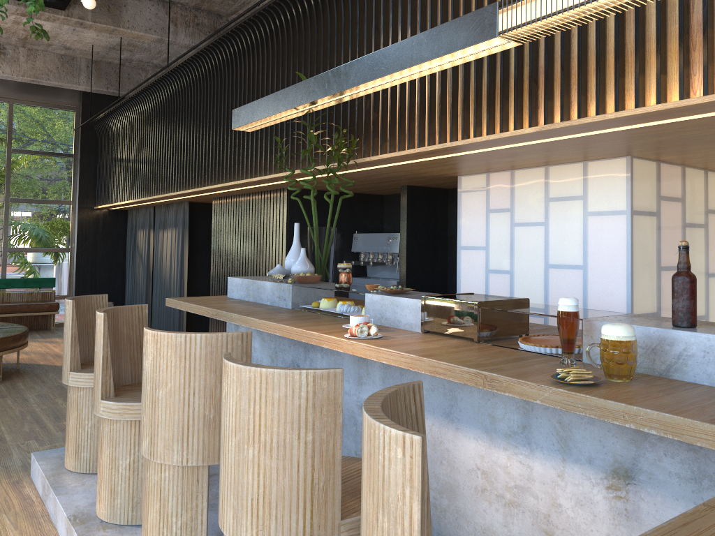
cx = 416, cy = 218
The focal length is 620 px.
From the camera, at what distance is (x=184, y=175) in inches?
285

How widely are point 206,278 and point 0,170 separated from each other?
4.31 metres

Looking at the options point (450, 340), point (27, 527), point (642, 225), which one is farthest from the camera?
point (642, 225)

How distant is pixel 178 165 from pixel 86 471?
463 cm

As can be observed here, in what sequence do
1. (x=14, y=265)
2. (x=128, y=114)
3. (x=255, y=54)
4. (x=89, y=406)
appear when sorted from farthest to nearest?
(x=14, y=265) → (x=128, y=114) → (x=255, y=54) → (x=89, y=406)

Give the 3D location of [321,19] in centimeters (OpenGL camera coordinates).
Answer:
(-75, 156, -486)

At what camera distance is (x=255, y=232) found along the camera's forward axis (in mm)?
6869

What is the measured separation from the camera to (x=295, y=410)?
1640 mm

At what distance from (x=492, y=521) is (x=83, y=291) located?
10.1 meters

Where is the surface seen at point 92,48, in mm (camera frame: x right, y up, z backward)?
(-4931, 2584, -9423)

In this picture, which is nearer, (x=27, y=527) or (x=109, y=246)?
(x=27, y=527)

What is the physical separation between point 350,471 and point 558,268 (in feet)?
8.53

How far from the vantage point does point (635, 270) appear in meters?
3.88

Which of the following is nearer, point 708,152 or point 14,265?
point 708,152

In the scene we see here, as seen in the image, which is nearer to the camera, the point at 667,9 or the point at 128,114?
the point at 667,9

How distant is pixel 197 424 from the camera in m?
2.27

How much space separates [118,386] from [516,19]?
2610 millimetres

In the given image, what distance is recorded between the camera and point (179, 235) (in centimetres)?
870

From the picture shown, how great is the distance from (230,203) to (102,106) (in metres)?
5.05

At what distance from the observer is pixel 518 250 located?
15.0 feet

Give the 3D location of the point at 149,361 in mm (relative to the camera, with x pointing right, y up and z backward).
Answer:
(-1009, -541, -2347)

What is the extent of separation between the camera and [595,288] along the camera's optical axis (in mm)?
4038

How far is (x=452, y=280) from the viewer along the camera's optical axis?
242 inches
